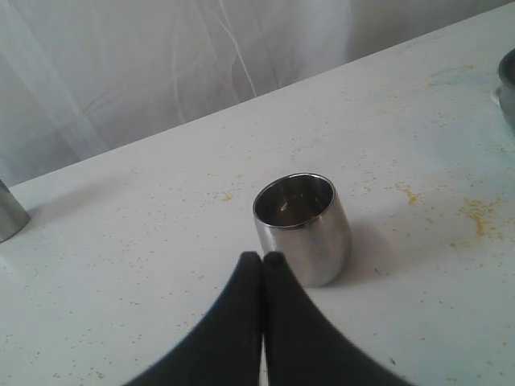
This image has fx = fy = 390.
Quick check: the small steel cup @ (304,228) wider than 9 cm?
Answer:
no
